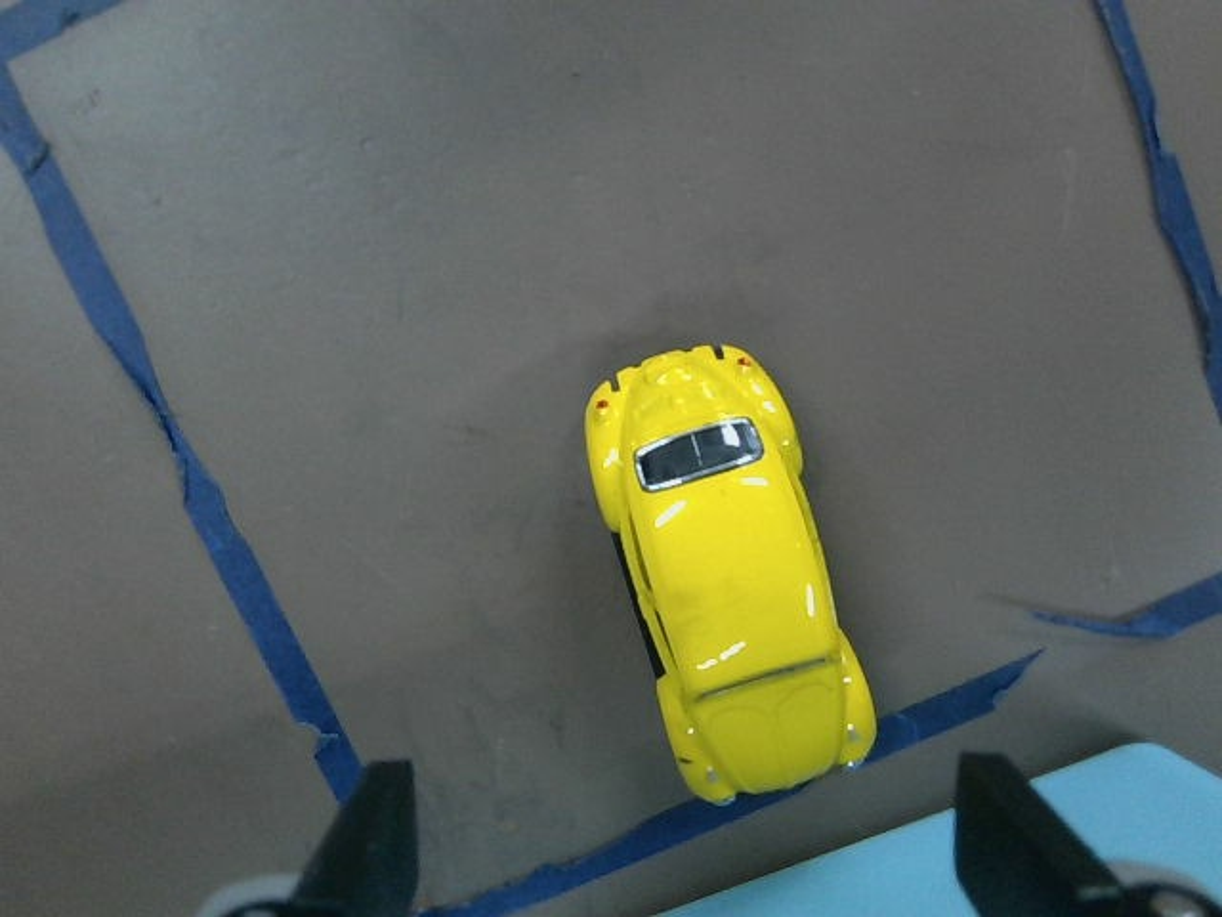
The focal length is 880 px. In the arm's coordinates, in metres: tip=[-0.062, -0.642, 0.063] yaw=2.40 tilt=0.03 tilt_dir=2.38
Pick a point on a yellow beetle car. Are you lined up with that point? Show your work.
Yellow beetle car: at (694, 449)
Where the gripper would land: (665, 703)
Error right in the image ≈ 0.006 m
Error up in the image ≈ 0.058 m
Image right, in the arm's axes = (cos(yaw), sin(yaw)) = (cos(2.40), sin(2.40)) = (-0.737, 0.675)
Image up, in the arm's axes = (-sin(yaw), cos(yaw)) = (-0.675, -0.737)
Move = error right · image right + error up · image up = 0.006 · (-0.737, 0.675) + 0.058 · (-0.675, -0.737) = (-0.044, -0.039) m
New position = tip + move = (-0.062, -0.642) + (-0.044, -0.039) = (-0.106, -0.681) m
Length of the move = √((-0.044)² + (-0.039)²) = 0.059 m
Lined up (within 0.02 m)? 0.059 ≥ 0.02, so no
